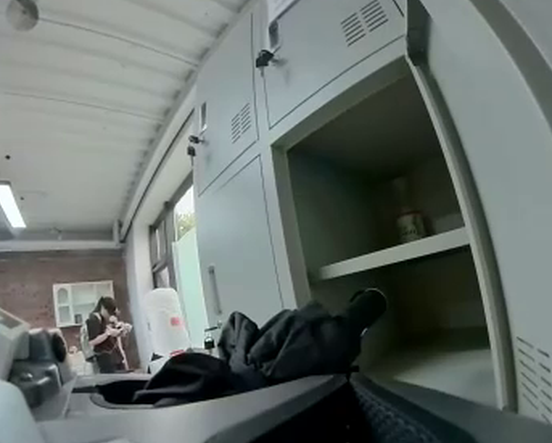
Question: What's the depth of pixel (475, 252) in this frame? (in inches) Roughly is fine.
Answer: 6 inches.

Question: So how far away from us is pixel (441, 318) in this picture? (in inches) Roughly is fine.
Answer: 18 inches.

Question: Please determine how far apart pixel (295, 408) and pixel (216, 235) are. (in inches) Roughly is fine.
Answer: 19 inches.

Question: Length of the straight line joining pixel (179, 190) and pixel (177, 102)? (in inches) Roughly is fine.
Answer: 48 inches.

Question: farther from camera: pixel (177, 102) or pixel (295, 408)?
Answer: Pixel (177, 102).

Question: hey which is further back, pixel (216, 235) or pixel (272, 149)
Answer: Pixel (216, 235).

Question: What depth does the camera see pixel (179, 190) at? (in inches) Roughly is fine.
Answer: 120 inches.

